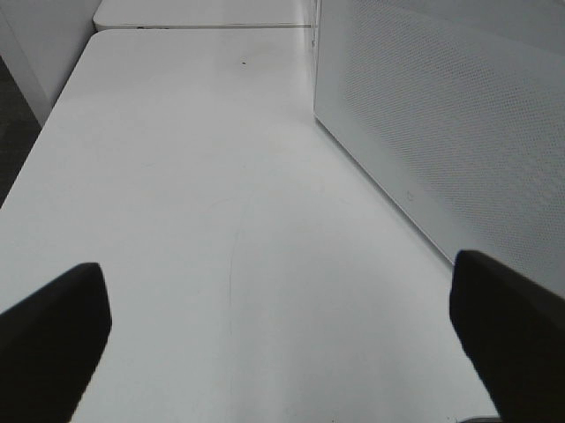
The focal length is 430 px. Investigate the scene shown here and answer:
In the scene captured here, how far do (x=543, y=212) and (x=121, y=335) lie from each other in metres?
0.33

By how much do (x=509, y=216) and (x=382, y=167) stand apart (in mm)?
151

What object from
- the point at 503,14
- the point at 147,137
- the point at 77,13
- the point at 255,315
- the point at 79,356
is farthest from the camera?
the point at 77,13

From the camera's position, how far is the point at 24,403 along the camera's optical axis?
0.275 ft

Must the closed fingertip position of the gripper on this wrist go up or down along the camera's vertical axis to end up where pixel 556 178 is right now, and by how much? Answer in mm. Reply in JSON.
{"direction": "up", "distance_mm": 40}

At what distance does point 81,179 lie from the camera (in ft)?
1.60

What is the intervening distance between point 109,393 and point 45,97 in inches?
16.10

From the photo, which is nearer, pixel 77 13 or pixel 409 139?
pixel 409 139

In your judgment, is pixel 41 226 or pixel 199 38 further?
pixel 199 38

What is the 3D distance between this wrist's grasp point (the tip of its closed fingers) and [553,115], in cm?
22.3

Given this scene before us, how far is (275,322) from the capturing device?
14.73 inches

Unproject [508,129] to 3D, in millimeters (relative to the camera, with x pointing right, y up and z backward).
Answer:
(150, 41, -289)

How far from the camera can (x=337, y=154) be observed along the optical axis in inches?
20.09

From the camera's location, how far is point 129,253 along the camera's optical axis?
423 mm

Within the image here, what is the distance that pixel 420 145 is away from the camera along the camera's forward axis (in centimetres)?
37.8

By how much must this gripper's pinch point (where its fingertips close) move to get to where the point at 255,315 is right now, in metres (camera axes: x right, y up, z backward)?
(-0.022, -0.075, -0.258)

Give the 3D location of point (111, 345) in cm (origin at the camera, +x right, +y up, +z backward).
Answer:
(-14.0, -12.7, -36.3)

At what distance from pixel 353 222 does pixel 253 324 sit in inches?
5.75

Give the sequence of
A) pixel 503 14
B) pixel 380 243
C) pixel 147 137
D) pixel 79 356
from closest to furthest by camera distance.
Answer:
pixel 79 356 < pixel 503 14 < pixel 380 243 < pixel 147 137

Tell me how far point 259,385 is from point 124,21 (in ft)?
2.02

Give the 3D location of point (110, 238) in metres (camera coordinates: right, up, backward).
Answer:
(-0.169, -0.046, -0.435)

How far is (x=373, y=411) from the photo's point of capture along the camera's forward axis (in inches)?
12.93

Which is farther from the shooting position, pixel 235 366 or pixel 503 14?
pixel 235 366

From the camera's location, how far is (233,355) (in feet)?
1.17

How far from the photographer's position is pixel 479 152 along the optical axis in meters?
0.32

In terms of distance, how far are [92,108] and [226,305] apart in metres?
0.34

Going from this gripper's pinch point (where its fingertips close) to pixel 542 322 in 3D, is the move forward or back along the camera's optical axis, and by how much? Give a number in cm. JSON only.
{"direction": "back", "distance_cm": 3.6}
